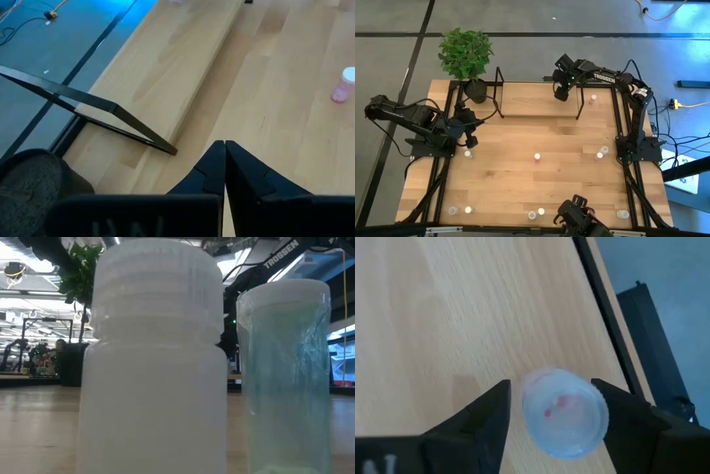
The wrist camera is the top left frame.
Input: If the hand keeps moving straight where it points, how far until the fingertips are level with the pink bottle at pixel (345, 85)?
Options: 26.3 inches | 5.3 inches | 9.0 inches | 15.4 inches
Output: 9.0 inches
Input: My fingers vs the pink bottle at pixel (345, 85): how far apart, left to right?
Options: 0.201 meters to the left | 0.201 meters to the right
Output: 0.201 meters to the right
